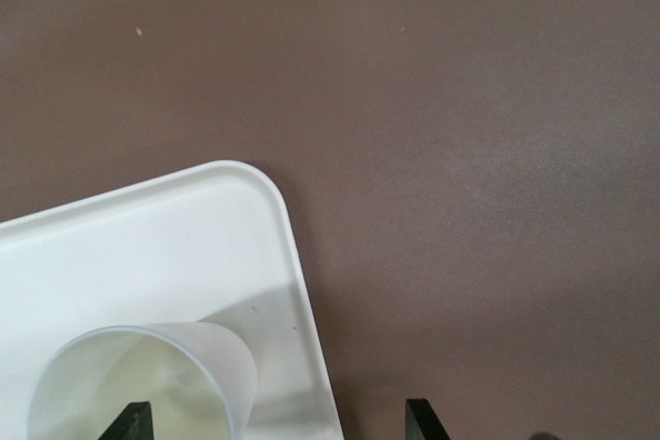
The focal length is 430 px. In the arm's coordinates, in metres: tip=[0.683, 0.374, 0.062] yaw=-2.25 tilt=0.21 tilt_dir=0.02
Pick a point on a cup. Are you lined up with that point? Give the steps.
Cup: at (213, 368)
Where the gripper would land: (300, 370)
Gap right in the image: about -0.024 m
Gap up in the image: about 0.015 m
Image right, in the arm's axes = (cos(yaw), sin(yaw)) = (cos(-2.25), sin(-2.25)) = (-0.628, -0.778)
Image up, in the arm's axes = (-sin(yaw), cos(yaw)) = (0.778, -0.628)
Move = gap right * image right + gap up * image up = -0.024 * (-0.628, -0.778) + 0.015 * (0.778, -0.628) = (0.027, 0.009) m
Goal = tip + move = (0.683, 0.374) + (0.027, 0.009) = (0.710, 0.383) m
Length of the move = sqrt(0.027^2 + 0.009^2) = 0.028 m
Lined up (within 0.02 m)? 0.028 >= 0.02, so no
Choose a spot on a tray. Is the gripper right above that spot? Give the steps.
Tray: at (191, 243)
Where the gripper would land: (300, 370)
Gap right in the image: about -0.059 m
Gap up in the image: about 0.067 m
Image right, in the arm's axes = (cos(yaw), sin(yaw)) = (cos(-2.25), sin(-2.25)) = (-0.628, -0.778)
Image up, in the arm's axes = (-sin(yaw), cos(yaw)) = (0.778, -0.628)
Move = gap right * image right + gap up * image up = -0.059 * (-0.628, -0.778) + 0.067 * (0.778, -0.628) = (0.089, 0.004) m
Goal = tip + move = (0.683, 0.374) + (0.089, 0.004) = (0.772, 0.378) m
Length of the move = sqrt(0.089^2 + 0.004^2) = 0.089 m
Lined up (within 0.02 m)? 0.089 >= 0.02, so no
